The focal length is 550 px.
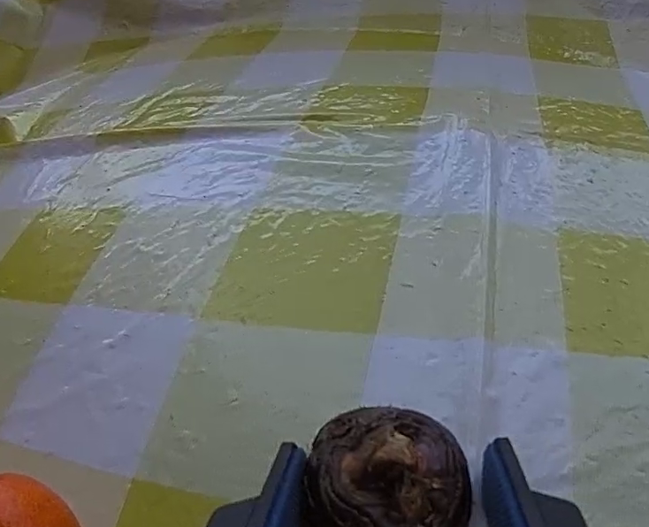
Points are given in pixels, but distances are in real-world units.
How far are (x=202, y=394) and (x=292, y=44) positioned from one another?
0.267m

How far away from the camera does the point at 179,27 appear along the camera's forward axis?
1.316 feet

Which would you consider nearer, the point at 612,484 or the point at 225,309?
the point at 612,484

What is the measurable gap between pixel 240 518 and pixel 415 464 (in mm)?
36

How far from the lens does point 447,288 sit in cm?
16.6

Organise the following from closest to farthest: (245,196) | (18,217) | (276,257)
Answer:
(276,257)
(245,196)
(18,217)

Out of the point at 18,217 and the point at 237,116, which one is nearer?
the point at 18,217

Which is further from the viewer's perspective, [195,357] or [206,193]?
[206,193]

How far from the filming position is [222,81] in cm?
31.2

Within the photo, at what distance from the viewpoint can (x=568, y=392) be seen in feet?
0.437

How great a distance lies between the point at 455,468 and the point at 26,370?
0.145 metres

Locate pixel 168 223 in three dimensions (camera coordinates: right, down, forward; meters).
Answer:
(-0.062, -0.017, 0.211)

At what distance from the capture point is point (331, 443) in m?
0.114

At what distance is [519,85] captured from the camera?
0.879ft

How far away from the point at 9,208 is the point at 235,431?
7.49 inches

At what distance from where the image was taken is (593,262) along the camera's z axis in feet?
0.549

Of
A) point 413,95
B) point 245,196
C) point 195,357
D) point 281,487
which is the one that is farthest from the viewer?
point 413,95

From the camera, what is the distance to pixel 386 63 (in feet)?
0.991

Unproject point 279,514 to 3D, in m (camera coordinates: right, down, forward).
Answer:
(-0.009, 0.046, 0.093)

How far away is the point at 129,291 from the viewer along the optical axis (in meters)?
0.185

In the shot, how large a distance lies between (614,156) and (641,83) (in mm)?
98

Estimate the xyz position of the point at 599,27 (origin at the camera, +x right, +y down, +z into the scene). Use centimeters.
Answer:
(17.8, -16.5, 30.9)

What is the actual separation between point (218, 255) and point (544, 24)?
0.897 ft
